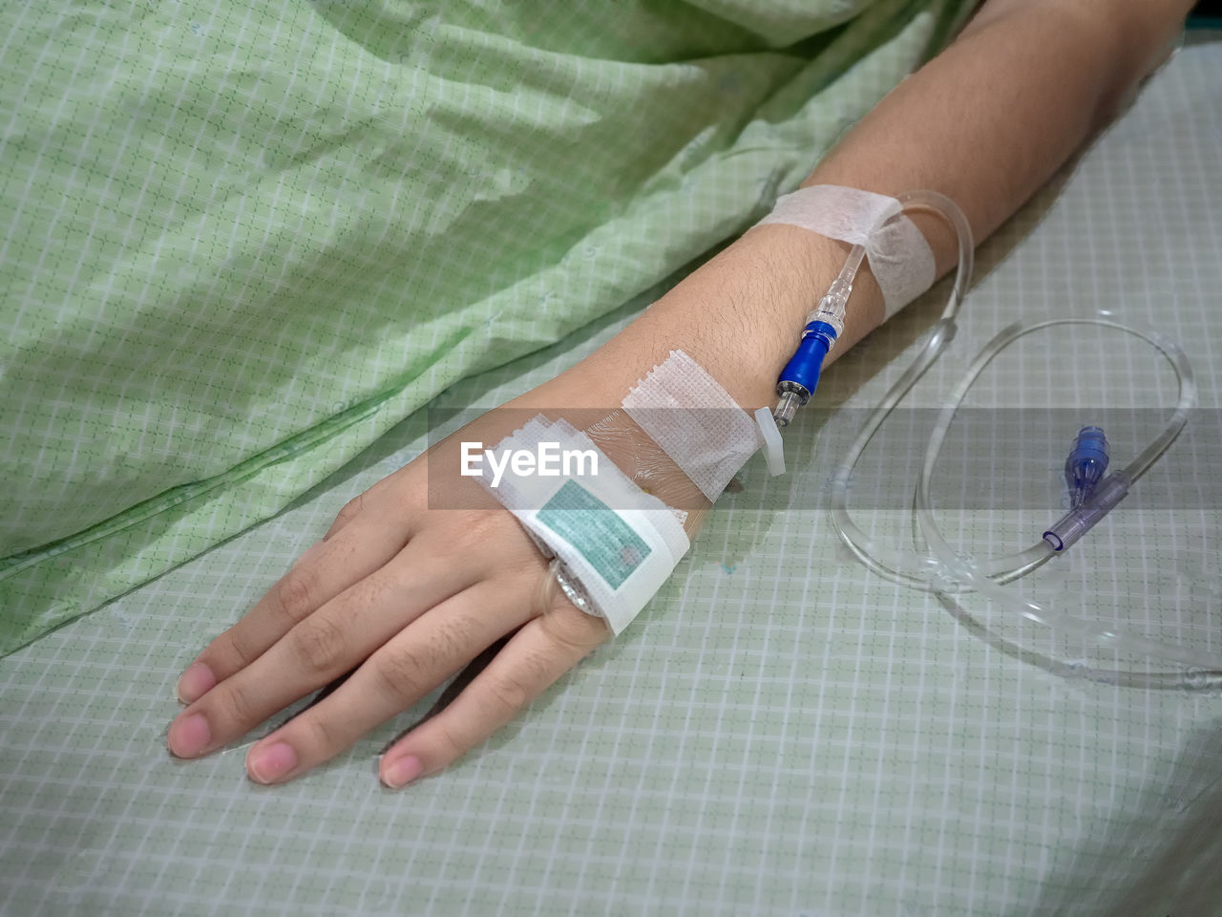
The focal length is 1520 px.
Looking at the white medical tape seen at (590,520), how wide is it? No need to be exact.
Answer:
Approx. 32 mm
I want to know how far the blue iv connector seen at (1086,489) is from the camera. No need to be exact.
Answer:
Approx. 470 mm
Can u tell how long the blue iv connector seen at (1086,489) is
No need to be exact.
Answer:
Approx. 41 mm
